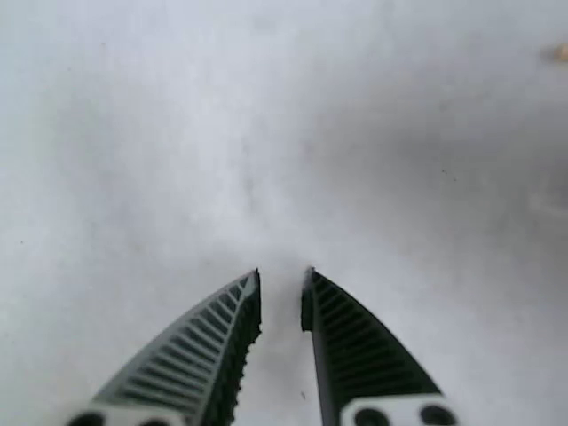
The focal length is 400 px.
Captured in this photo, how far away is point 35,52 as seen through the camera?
0.628ft

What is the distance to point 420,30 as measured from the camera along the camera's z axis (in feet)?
0.48

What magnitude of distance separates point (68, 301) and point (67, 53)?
11.5 cm

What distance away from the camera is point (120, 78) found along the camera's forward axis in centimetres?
17.7

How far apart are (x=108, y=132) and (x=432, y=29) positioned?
14.0 cm

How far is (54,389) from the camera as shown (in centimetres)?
18.9

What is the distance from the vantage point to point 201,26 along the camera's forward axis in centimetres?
16.6

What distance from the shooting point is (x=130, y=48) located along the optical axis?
0.17 m

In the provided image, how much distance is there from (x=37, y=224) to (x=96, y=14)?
10.1 centimetres

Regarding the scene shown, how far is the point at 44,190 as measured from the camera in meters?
0.19

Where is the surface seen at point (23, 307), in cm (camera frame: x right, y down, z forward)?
(-12.3, 4.5, 19.1)

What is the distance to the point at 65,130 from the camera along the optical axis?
18.5cm

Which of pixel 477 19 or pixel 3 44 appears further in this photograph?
pixel 3 44

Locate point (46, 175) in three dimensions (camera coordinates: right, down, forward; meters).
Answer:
(-0.111, -0.018, 0.189)

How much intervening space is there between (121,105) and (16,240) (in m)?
0.08

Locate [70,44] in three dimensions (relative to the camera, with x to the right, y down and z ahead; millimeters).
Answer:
(-99, -78, 186)

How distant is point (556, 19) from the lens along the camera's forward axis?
135 millimetres

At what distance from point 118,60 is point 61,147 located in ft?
0.16

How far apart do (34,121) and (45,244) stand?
5.9 centimetres
